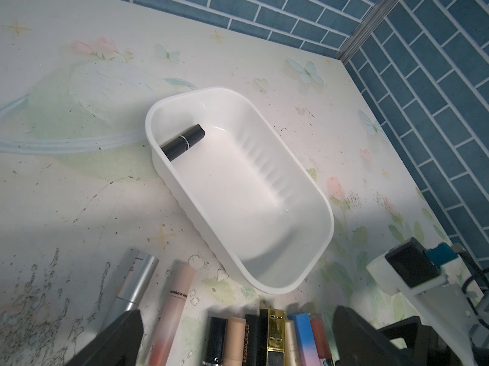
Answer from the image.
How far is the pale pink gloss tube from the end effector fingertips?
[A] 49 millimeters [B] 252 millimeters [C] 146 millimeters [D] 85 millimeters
C
